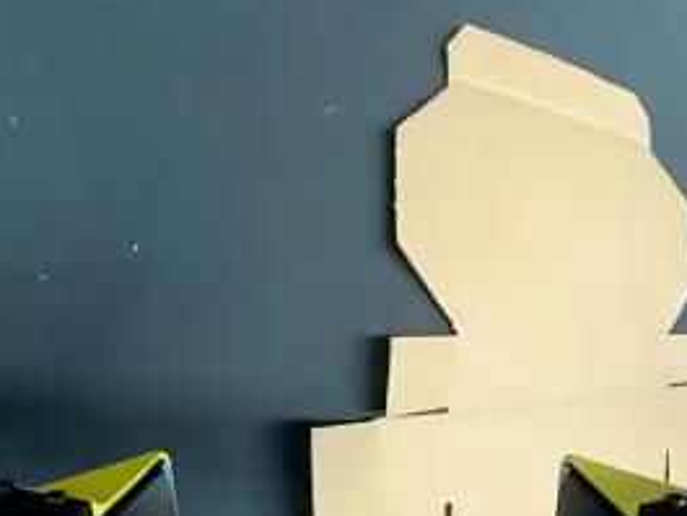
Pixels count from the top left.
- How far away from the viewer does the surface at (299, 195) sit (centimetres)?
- That's 24.5 cm.
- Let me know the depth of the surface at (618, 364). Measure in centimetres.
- Looks like 30.8 cm.
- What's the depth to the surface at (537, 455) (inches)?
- 10.7 in from the camera.
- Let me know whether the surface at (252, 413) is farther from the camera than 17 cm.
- Yep
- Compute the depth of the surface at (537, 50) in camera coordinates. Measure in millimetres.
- I'd estimate 330 mm.
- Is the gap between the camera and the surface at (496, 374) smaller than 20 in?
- Yep
